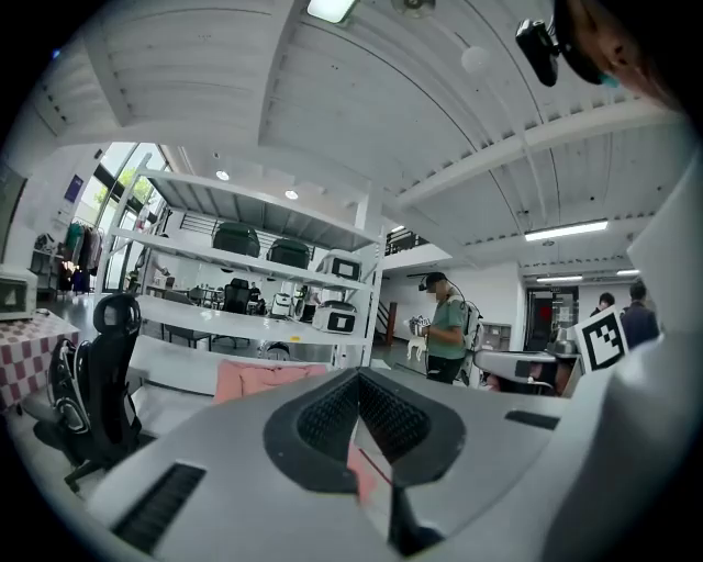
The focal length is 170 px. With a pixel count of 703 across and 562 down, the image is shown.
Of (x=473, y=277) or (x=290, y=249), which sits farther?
(x=473, y=277)

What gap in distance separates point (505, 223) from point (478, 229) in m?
0.599

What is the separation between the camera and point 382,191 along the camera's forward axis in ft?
7.522

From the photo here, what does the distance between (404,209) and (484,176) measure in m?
1.305

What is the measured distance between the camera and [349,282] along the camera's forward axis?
125.2 centimetres

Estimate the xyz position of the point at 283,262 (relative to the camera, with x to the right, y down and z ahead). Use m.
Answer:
(-0.569, -0.157, 1.200)

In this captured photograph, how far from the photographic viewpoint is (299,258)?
4.164ft

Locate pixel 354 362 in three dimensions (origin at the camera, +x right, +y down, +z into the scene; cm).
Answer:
(-4.3, 83.7, 164.3)

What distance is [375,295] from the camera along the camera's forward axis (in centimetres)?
140.1

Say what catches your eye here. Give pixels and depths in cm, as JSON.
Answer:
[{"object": "pink seat", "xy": [258, 380], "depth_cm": 74.0}]

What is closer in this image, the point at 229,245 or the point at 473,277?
the point at 229,245

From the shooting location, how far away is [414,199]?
2.147m

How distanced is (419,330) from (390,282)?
5717mm

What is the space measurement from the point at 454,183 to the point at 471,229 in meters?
1.898

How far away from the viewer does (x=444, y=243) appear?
3.450m

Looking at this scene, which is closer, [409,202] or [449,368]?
[449,368]

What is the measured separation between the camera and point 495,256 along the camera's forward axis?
154.57 inches

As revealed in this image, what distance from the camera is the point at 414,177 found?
200.2 centimetres
